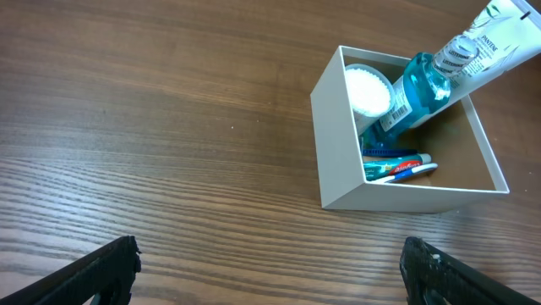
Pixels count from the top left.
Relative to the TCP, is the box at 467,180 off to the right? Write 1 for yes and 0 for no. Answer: 1
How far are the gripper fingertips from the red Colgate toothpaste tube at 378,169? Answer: 31.6 centimetres
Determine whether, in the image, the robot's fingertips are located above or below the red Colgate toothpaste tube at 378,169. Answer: below
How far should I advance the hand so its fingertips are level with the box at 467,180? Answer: 22.9 centimetres
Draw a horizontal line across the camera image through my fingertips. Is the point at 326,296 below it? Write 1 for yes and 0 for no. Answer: 1
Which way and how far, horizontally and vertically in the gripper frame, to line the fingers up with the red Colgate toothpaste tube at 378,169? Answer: 14.7 centimetres right / 11.2 centimetres down
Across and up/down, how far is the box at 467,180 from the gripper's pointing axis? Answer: 25.4 centimetres right / 11.4 centimetres down
